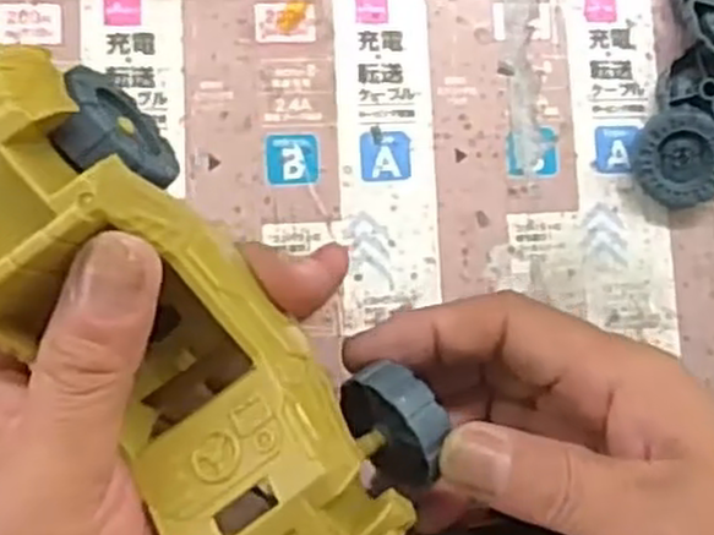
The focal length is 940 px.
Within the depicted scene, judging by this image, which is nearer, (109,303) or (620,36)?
(109,303)

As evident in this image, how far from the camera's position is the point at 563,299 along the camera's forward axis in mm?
367

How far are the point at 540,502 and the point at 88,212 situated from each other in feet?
0.45

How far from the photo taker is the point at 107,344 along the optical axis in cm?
23.5

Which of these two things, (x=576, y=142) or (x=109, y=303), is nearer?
(x=109, y=303)

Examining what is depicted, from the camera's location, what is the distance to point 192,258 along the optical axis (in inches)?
9.84

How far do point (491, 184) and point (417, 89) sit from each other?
49 millimetres

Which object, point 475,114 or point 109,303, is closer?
point 109,303

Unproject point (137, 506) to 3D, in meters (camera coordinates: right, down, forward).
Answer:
(-0.053, 0.060, 0.252)

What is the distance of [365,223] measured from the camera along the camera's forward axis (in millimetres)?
371

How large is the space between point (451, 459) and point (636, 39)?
20.8cm

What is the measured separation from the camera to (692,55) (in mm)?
368

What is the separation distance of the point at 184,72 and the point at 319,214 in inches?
2.98

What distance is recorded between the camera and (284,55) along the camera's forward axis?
37.6 centimetres

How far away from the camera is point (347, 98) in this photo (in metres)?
0.38

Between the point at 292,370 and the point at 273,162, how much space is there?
136 millimetres

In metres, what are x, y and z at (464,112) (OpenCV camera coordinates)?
(0.045, -0.063, 0.374)

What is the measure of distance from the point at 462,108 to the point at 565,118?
0.141 ft

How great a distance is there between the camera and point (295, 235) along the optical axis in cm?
37.1

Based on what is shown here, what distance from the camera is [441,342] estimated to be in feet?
0.94

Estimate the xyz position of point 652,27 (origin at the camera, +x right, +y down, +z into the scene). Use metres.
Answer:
(0.125, -0.102, 0.377)
